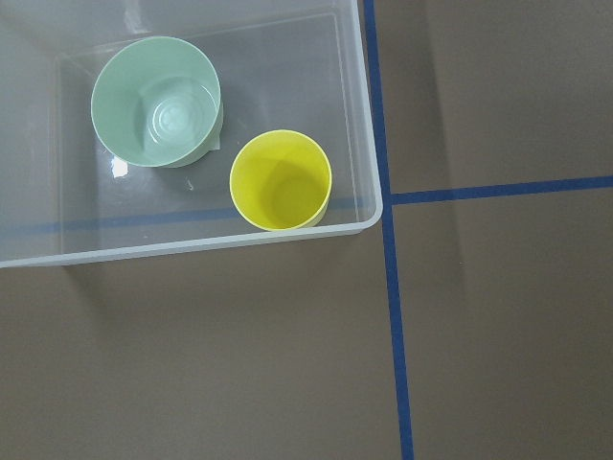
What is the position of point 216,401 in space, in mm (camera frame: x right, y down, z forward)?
(-81, 151, 399)

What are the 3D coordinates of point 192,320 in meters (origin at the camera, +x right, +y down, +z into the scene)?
(-0.105, 0.081, 0.410)

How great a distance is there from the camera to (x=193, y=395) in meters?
0.402

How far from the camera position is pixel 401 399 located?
380 millimetres

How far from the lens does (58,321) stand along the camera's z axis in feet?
1.397

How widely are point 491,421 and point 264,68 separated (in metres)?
0.375

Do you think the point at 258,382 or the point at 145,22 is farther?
the point at 145,22

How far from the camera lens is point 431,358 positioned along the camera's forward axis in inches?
14.99

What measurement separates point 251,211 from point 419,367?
19.4 centimetres

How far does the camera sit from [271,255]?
40.9cm

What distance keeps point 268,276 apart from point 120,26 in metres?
0.283

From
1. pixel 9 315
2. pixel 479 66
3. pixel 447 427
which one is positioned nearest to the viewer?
pixel 447 427

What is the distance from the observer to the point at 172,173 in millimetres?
431

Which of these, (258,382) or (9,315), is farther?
(9,315)

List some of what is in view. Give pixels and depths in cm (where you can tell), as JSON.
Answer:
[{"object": "pale teal bowl", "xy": [156, 101], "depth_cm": 43.9}, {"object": "yellow cup", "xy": [280, 180], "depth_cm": 40.9}, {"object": "translucent box", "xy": [192, 235]}]

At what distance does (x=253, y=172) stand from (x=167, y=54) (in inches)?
5.84

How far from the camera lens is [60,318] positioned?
426 mm

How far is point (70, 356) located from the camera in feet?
1.379
